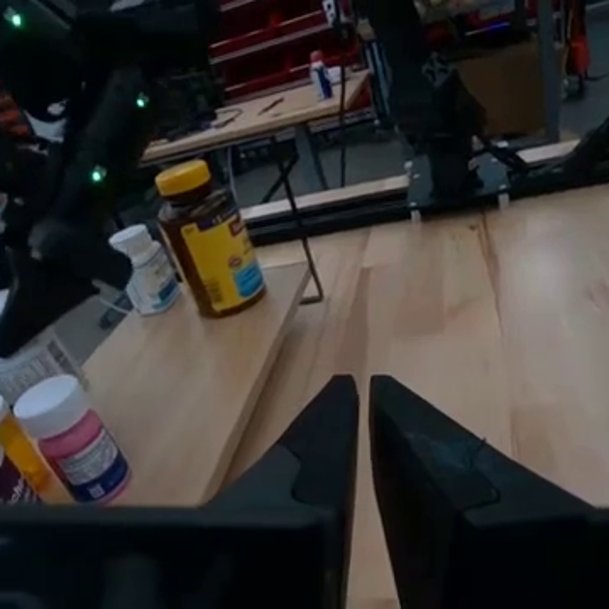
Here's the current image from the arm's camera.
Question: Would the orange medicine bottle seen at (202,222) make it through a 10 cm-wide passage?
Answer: yes

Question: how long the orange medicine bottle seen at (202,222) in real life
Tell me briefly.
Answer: Roughly 14.1 cm at its longest.

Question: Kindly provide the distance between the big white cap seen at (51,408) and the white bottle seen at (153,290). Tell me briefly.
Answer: It comes to 27.0 cm.

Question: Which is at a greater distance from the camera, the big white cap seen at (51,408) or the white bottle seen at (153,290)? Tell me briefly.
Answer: The white bottle is the more distant one.

